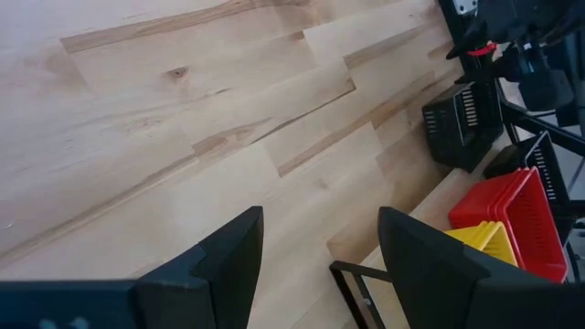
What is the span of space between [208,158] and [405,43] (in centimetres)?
34.9

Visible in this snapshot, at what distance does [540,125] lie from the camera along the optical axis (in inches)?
19.08

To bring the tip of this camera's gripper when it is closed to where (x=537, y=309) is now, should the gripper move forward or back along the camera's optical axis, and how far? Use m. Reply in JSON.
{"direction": "back", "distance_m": 0.065}

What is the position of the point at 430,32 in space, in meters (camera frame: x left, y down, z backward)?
(-0.224, -0.222, -0.483)

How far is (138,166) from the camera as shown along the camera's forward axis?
0.233 meters

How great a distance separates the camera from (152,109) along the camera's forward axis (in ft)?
0.795

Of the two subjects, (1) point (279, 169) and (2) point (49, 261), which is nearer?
(2) point (49, 261)

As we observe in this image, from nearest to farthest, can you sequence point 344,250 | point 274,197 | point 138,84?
point 138,84, point 274,197, point 344,250

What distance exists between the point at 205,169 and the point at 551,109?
0.352 meters

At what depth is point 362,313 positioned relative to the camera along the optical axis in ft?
1.062

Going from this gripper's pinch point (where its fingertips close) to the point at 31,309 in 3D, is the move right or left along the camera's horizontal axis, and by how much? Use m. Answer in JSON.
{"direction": "left", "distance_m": 0.042}

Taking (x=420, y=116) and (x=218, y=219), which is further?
(x=420, y=116)

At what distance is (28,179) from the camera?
0.197 meters

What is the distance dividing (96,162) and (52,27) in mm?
101

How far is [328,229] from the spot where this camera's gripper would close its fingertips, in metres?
0.224

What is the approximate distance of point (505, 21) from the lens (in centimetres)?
30.1

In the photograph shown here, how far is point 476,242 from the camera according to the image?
0.283 m

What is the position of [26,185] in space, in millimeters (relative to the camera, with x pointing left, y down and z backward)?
(180, 12, -196)

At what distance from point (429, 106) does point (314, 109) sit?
18.8 centimetres

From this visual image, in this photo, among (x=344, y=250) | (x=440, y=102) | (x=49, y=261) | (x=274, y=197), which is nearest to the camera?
(x=49, y=261)

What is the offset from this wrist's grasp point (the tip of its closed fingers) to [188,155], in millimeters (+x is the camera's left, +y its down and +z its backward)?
(102, -29, -145)

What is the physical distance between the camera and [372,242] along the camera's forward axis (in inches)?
14.15

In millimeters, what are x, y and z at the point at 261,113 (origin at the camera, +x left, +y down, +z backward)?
(33, -54, -297)

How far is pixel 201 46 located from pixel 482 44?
0.346m

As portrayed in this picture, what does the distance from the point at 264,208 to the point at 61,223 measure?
15.7 cm

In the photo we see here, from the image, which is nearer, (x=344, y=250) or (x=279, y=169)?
(x=279, y=169)

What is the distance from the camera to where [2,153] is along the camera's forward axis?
19.1 cm
